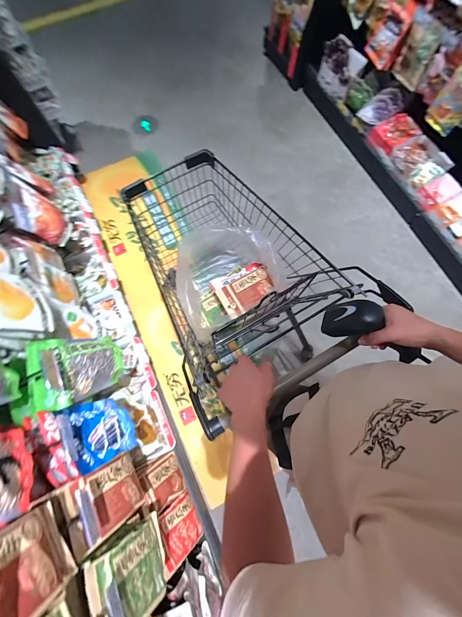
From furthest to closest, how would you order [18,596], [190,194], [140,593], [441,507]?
[190,194]
[140,593]
[18,596]
[441,507]

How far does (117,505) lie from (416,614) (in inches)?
31.16

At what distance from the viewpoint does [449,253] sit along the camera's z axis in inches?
55.46

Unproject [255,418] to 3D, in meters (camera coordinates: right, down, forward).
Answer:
(0.034, 0.152, 0.380)

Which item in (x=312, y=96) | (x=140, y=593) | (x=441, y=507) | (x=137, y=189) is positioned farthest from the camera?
(x=312, y=96)

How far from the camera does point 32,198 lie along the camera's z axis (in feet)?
3.276

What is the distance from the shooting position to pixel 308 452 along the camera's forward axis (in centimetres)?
38.7

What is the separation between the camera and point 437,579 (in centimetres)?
8.6

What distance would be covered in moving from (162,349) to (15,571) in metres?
1.061

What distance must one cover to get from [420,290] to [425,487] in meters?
1.701

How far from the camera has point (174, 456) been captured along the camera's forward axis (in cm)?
110.7

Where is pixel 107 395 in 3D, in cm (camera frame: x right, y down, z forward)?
(-50.6, 35.6, 111.5)

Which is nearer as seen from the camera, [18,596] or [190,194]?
[18,596]

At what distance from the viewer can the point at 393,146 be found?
1521 millimetres

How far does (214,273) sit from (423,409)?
0.931 meters

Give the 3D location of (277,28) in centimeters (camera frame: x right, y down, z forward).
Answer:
(29.1, -173.9, 169.7)

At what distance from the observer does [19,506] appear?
1.628 feet

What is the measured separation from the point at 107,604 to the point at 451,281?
6.068 ft

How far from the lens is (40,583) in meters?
0.417

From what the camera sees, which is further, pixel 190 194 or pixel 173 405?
pixel 173 405

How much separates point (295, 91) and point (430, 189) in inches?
43.52

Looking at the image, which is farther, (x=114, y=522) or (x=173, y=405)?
(x=173, y=405)

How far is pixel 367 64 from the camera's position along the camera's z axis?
1.511 meters
